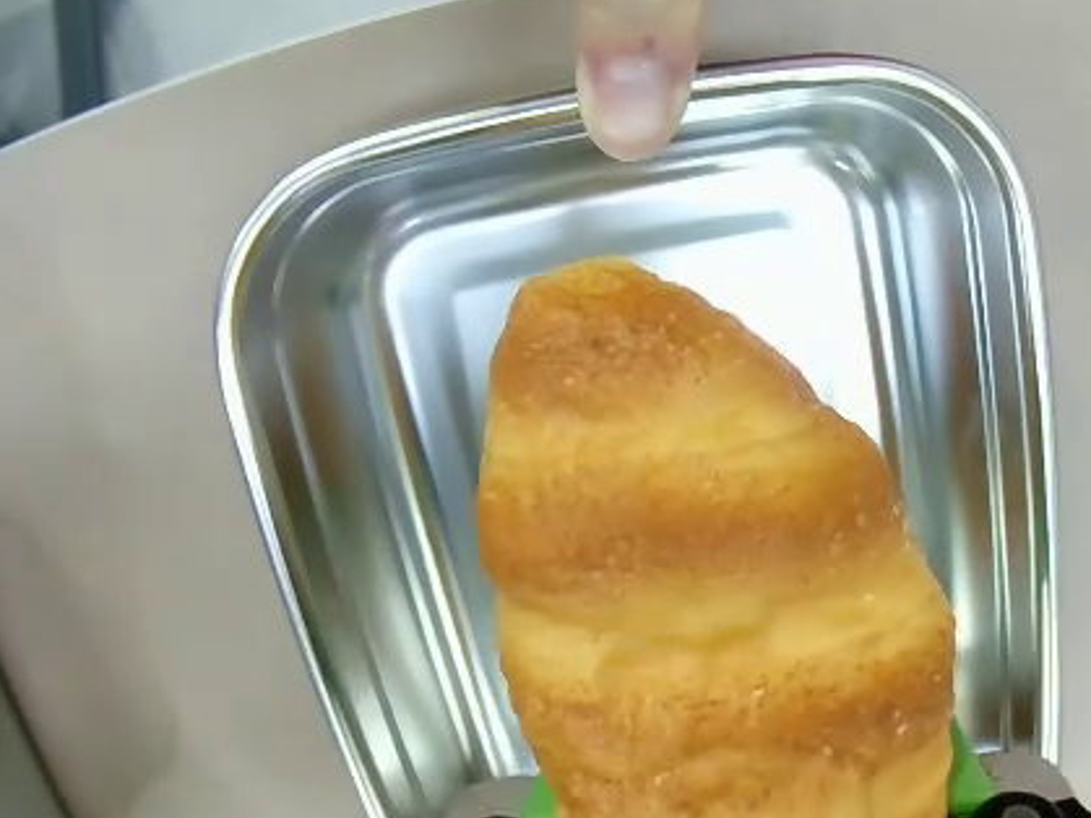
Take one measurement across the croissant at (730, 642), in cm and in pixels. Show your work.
Actual size: about 5.1 cm
Edges: (513, 709), (937, 580)
Size in the image = sqrt((937 - 513)^2 + (709 - 580)^2) = 443 px
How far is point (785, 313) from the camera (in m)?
0.187
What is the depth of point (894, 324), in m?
0.185
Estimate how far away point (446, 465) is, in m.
0.186
